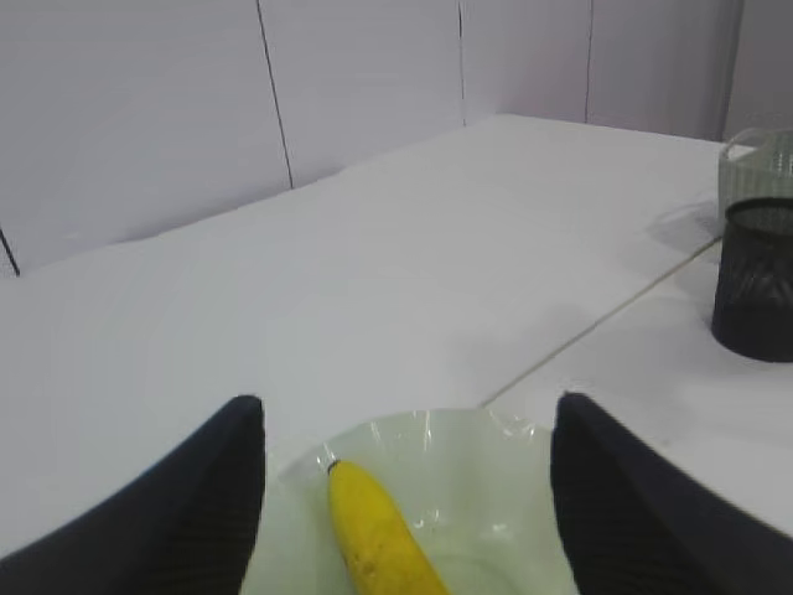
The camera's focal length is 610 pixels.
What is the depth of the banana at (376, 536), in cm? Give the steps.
True span ≈ 3.6 cm
Edge pixels: (343, 557), (404, 520)
Span in pixels = √((404 - 343)² + (557 - 520)²) = 71 px
Depth = focal length × true span / span in pixels = 610 × 3.6 / 71 = 30.9 cm
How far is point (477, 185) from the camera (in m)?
0.900
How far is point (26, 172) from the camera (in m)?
0.758
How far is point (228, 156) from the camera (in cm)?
91.9
